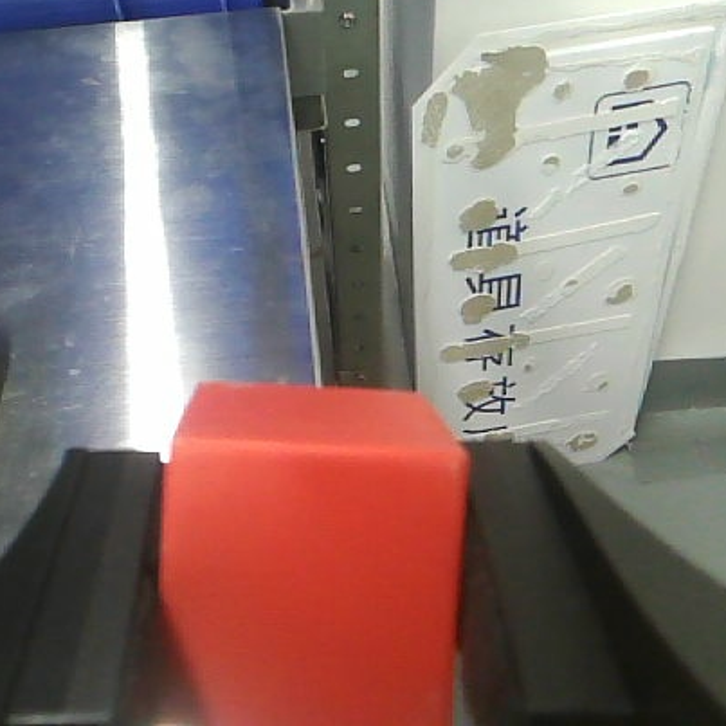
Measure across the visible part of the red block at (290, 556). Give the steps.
True size ~ 3.1 cm
Opposite edges: (163, 552), (458, 563)
Size in the image = sqrt((458 - 163)**2 + (563 - 552)**2) = 295 px
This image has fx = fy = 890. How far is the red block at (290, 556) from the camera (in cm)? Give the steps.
Depth = focal length * true size / size in the image = 890 * 3.1 / 295 = 9.4 cm
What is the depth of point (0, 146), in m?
0.46
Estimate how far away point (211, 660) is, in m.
0.09
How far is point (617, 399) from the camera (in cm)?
111.1
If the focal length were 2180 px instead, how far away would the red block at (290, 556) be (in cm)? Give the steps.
Depth = focal length * true size / size in the image = 2180 * 3.1 / 295 = 22.9 cm
